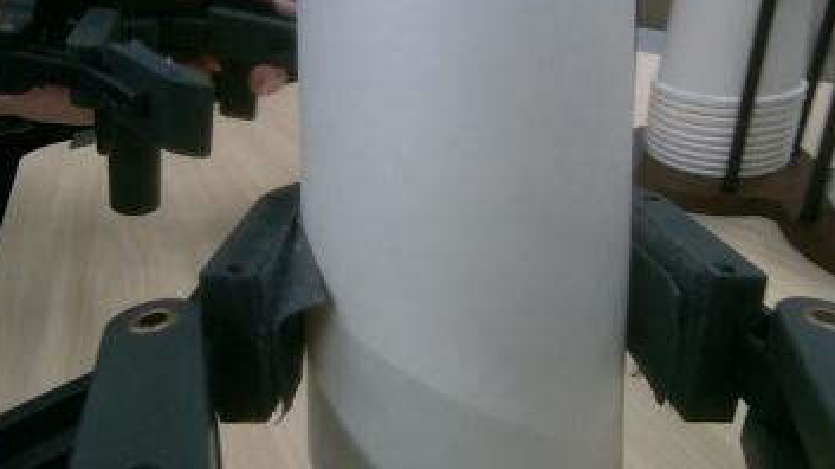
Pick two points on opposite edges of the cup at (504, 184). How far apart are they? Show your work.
True size ≈ 4.6 cm
Edges: (301, 184), (630, 184)
Apparent size = 630 - 301 = 329 px
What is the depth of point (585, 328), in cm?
6.8
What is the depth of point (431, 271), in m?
0.063
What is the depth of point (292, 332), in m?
0.072
